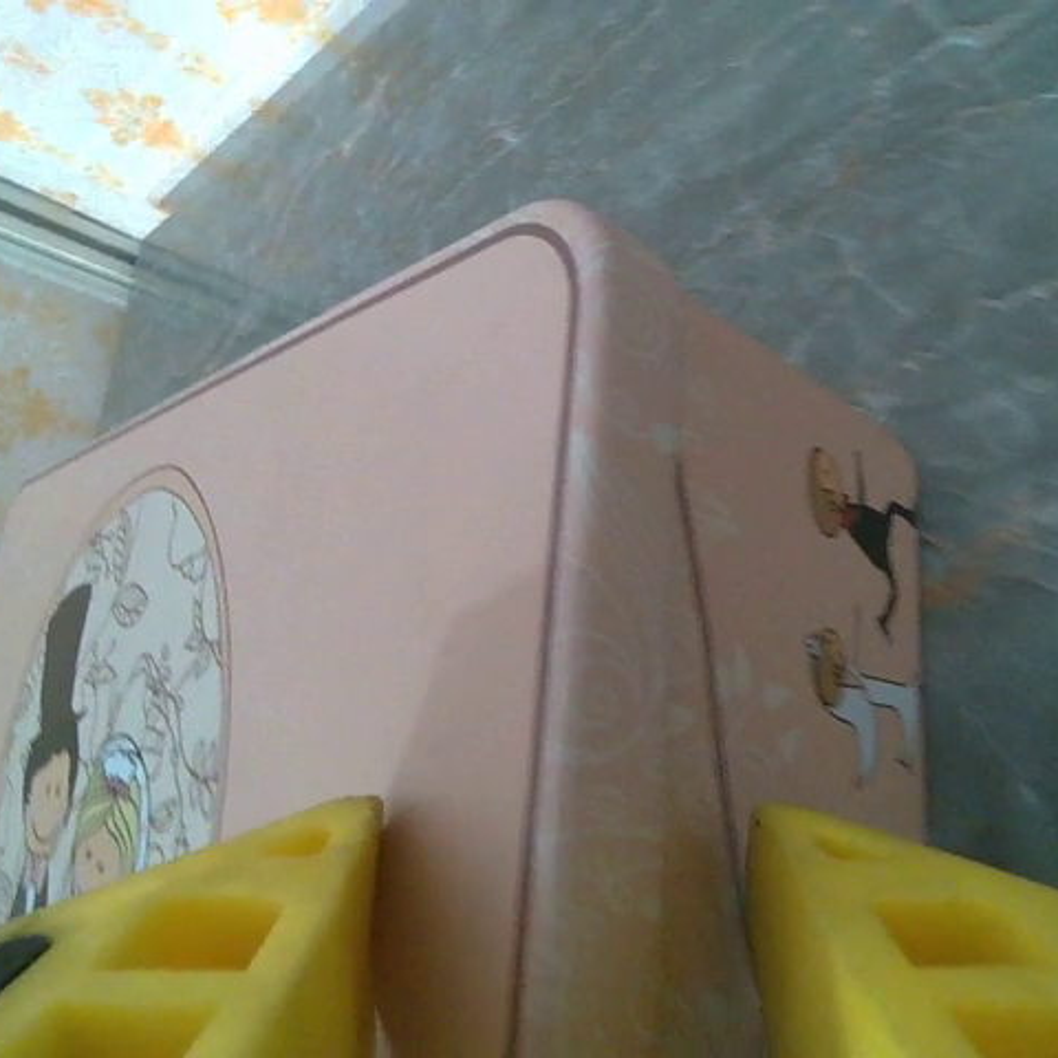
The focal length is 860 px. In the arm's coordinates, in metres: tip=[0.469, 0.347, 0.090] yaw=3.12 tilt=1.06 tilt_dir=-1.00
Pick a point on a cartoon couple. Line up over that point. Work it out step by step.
Cartoon couple: at (111, 821)
Spot straight below the gripper: (581, 845)
Error right in the picture ≈ -0.090 m
Error up in the picture ≈ 0.003 m
Picture right, in the arm's axes = (cos(yaw), sin(yaw)) = (cos(3.12), sin(3.12)) = (-1.000, 0.022)
Picture up, in the arm's axes = (-sin(yaw), cos(yaw)) = (-0.022, -1.000)
Move = error right · picture right + error up · picture up = -0.090 · (-1.000, 0.022) + 0.003 · (-0.022, -1.000) = (0.090, -0.005) m
New position = tip + move = (0.469, 0.347) + (0.090, -0.005) = (0.559, 0.342) m
Distance to move = √(0.090² + (-0.005)²) = 0.090 m
Lined up to begin with (within 0.02 m)? 0.090 ≥ 0.02, so no
